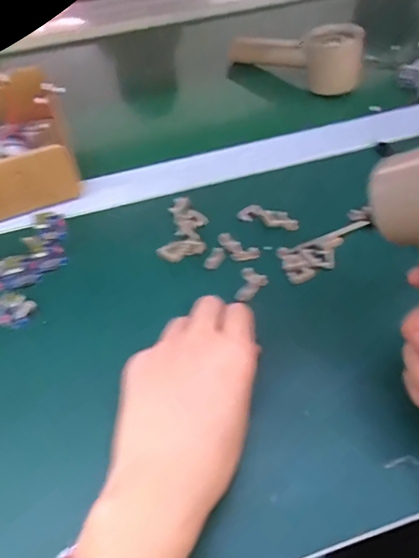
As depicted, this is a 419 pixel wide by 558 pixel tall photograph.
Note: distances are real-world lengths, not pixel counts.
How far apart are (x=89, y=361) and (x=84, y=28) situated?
1085 mm

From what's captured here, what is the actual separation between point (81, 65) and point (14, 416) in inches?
45.39

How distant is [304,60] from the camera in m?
0.477

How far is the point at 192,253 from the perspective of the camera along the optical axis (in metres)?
0.355

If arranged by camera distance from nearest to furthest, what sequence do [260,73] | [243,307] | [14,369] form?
[243,307] → [14,369] → [260,73]

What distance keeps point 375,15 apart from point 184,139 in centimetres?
63.4

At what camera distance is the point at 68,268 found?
362 mm

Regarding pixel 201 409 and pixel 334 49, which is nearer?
pixel 201 409

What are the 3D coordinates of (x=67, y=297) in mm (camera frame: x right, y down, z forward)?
(-118, 16, 361)

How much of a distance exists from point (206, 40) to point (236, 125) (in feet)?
0.785

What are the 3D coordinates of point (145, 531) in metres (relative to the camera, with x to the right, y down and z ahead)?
(-0.029, 0.115, 0.198)

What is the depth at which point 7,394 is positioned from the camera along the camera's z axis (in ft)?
1.110

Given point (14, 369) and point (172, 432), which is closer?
point (172, 432)

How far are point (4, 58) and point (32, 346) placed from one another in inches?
44.33

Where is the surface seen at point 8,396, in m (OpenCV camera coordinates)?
(-0.156, 0.092, 0.338)

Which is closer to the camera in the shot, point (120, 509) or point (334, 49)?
point (120, 509)

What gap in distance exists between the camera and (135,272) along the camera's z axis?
1.203 feet

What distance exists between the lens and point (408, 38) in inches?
44.94

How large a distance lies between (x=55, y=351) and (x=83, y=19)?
1.077 metres

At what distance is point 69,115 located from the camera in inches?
52.53

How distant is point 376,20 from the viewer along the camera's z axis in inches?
47.59

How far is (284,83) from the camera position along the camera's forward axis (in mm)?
524

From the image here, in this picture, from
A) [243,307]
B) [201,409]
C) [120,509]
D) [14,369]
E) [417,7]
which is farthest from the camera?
[417,7]
